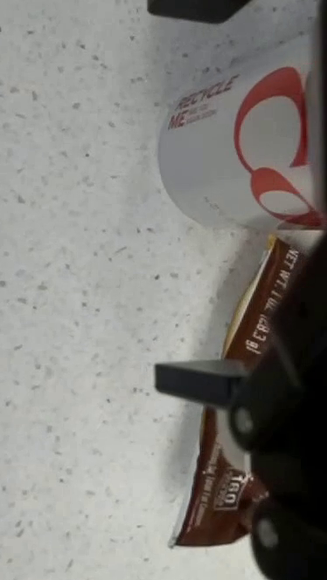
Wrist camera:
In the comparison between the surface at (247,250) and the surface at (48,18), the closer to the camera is the surface at (48,18).
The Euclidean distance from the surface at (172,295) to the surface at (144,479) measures 7.6 cm.
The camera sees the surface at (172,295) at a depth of 25.5 cm.
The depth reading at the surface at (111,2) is 23.5 cm.
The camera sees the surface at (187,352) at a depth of 26.0 cm.
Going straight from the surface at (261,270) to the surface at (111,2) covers 11.3 cm.
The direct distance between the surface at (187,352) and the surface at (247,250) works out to 4.9 cm.
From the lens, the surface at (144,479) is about 25.7 cm away.
